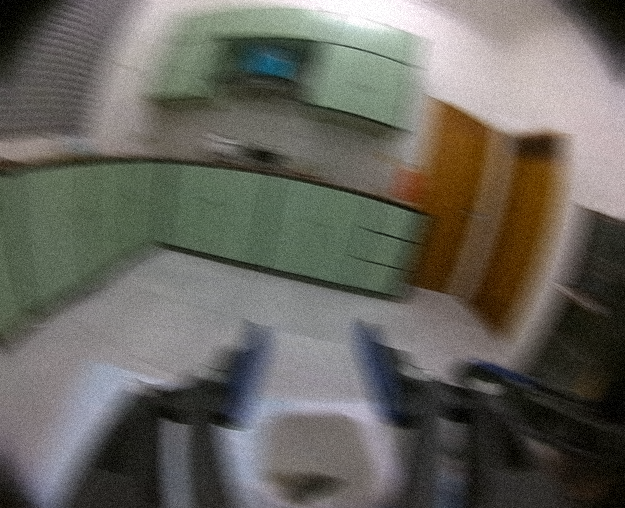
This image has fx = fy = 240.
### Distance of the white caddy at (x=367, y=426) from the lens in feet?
Depth: 0.4 feet.

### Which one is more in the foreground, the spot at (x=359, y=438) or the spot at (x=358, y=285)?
That's the spot at (x=359, y=438).

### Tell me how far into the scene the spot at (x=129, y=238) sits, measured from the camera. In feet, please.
Its depth is about 4.4 feet.

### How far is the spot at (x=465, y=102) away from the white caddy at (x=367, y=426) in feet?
I get 9.6 feet.

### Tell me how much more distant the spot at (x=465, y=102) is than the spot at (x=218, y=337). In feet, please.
Close to 2.2 feet.

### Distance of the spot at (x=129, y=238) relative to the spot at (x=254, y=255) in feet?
3.2 feet

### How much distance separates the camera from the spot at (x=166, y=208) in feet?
5.6 feet from the camera.

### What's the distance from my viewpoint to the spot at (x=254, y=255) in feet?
I'd say 6.0 feet.

